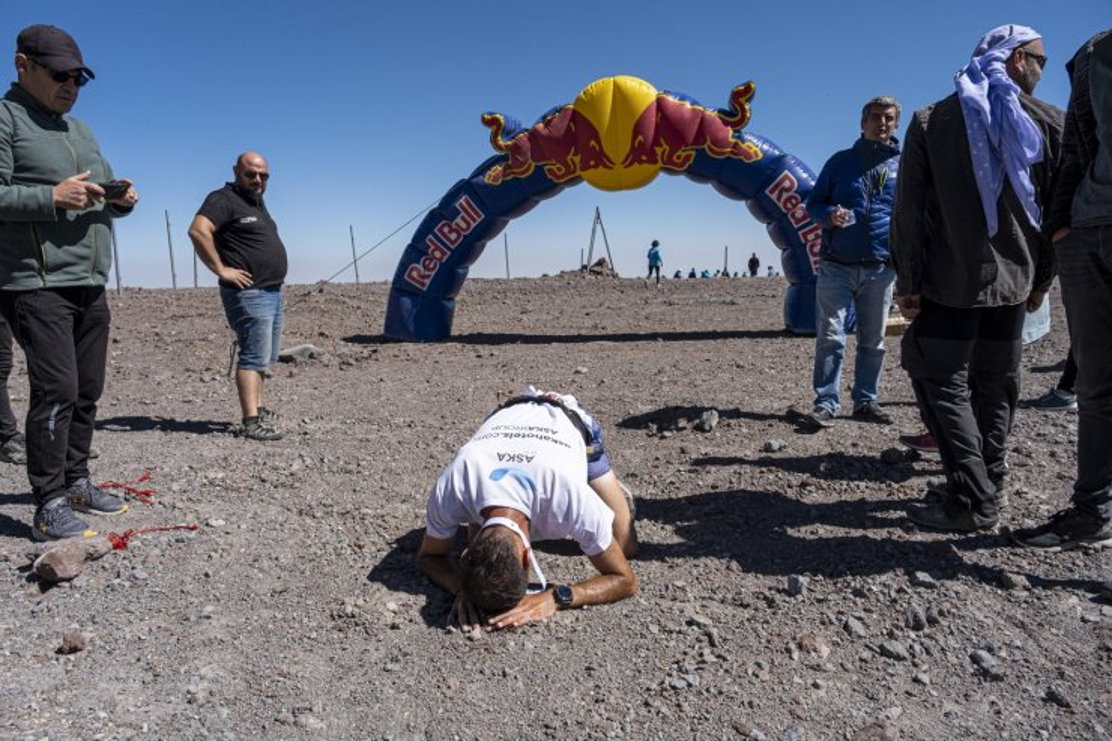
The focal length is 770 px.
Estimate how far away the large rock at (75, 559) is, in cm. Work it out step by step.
Edges: (31, 566), (112, 549)
Actual size ≈ 29.6 cm
Size in pixels = √((112 - 31)² + (566 - 549)²) = 83 px
Distance = focal length × actual size / size in pixels = 770 × 29.6 / 83 = 274.6 cm
